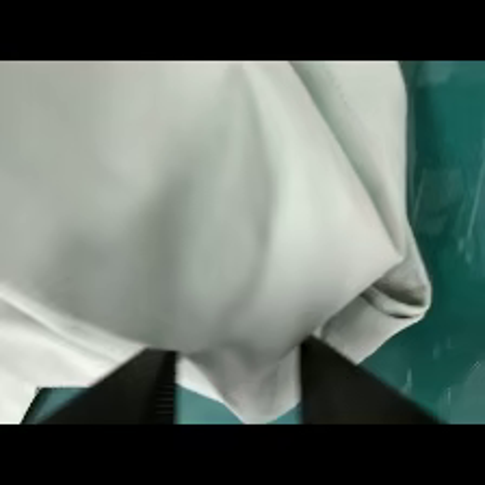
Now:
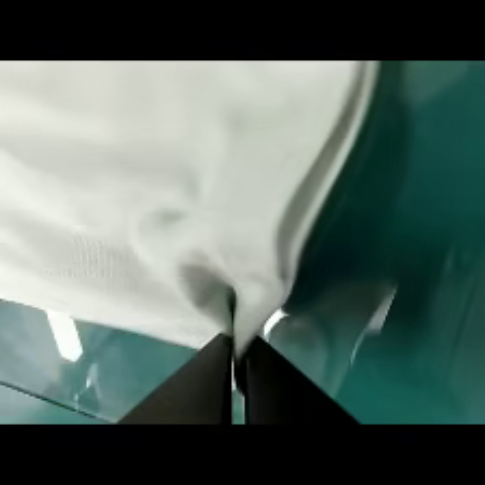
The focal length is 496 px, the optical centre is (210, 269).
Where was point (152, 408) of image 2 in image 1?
on the gripper
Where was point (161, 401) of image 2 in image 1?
on the gripper
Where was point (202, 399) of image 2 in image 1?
on the gripper
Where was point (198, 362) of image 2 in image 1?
on the gripper
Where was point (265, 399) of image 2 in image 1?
on the gripper
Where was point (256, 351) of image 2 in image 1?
on the gripper
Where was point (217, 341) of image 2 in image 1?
on the gripper
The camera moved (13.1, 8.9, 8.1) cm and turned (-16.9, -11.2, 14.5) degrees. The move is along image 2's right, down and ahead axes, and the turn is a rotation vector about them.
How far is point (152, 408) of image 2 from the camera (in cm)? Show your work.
In image 1: it moves with the camera, so can't triangulate
Depth by eye: about 11.0 cm
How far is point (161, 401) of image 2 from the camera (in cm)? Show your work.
In image 1: it moves with the camera, so can't triangulate
Depth by eye: about 11.3 cm
